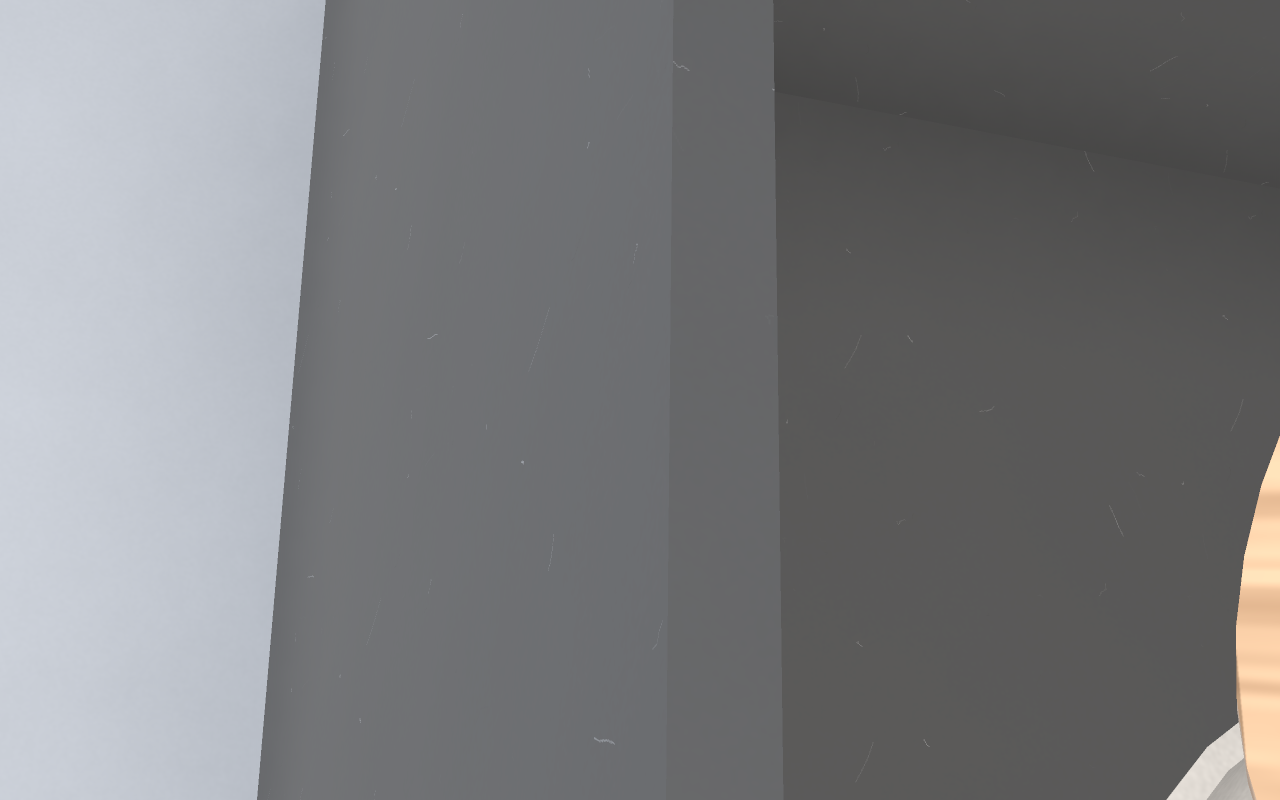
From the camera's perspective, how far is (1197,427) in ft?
1.28

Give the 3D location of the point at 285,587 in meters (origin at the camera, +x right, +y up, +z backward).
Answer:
(-0.046, -0.024, -0.327)

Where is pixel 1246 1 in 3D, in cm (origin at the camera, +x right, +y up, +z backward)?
(8.9, 5.8, -37.2)

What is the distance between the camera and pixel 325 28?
0.38 meters

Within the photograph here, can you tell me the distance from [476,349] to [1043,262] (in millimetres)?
183

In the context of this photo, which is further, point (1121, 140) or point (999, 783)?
point (1121, 140)

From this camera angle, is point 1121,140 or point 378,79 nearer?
point 378,79

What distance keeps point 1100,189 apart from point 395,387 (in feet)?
0.56

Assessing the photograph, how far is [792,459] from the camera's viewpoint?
0.37 metres

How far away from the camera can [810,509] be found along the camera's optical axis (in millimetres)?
363

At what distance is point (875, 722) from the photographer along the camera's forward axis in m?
0.35

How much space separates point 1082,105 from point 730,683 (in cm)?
25.4

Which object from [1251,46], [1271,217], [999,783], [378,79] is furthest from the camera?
[1271,217]

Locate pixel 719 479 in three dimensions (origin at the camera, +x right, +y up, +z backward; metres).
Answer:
(0.005, -0.005, -0.165)

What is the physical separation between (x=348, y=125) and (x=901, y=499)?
97 mm

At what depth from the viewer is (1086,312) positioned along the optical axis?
0.39m

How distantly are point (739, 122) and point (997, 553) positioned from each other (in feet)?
0.66

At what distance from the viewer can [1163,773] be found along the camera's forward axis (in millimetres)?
362

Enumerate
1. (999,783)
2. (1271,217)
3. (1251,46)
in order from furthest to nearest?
(1271,217) → (1251,46) → (999,783)

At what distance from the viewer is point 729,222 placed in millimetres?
174

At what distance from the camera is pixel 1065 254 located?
1.304 feet

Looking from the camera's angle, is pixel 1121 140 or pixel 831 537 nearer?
pixel 831 537

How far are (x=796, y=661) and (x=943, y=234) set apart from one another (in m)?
0.08
